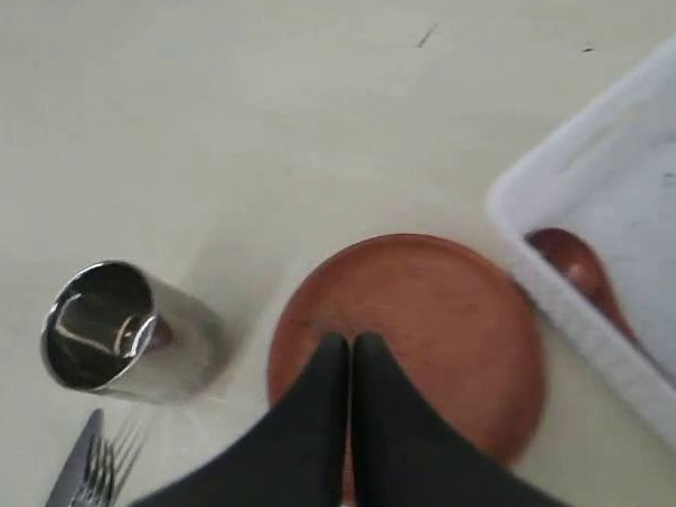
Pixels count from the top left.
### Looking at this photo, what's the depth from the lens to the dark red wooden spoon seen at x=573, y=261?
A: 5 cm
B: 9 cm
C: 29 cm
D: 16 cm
C

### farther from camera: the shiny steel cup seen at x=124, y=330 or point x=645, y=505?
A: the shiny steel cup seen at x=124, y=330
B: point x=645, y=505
A

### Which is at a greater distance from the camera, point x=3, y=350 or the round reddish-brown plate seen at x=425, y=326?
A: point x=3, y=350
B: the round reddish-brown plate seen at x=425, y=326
A

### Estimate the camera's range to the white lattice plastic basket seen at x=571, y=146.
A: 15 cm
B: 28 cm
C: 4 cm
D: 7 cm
B

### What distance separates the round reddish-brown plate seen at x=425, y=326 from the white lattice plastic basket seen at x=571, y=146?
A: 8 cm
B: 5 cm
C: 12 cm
C

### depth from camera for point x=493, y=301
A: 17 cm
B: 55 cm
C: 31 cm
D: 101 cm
C

